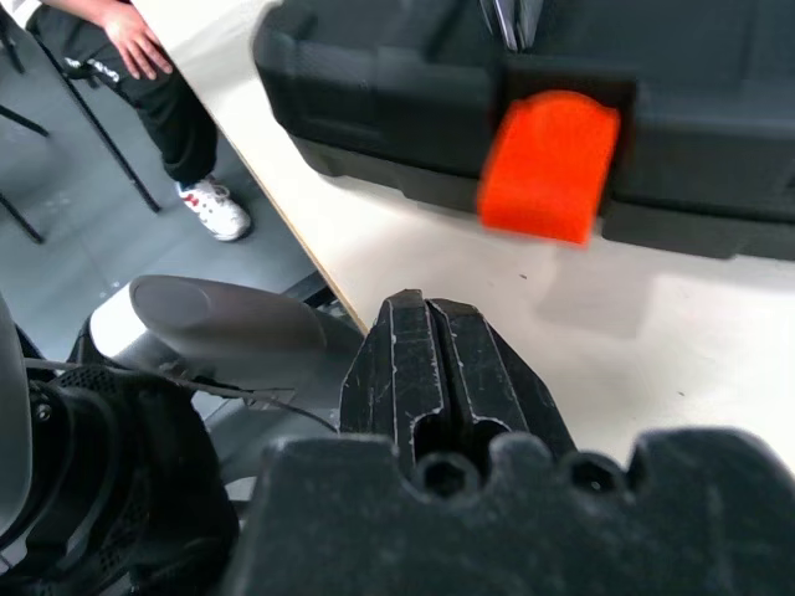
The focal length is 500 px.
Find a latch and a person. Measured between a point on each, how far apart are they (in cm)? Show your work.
Latch: at (549, 163), depth: about 12.1 cm
Person: at (138, 75), depth: about 92.4 cm
Gap in the image plane: about 64.5 cm
Depth gap = 92.4 - 12.1 = 80.3 cm
Total distance = sqrt(gap in the image plane^2 + depth gap^2) = sqrt(64.5^2 + 80.3^2) = 103.0 cm
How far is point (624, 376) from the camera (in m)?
0.156
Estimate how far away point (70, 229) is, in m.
1.405
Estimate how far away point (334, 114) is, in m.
0.169
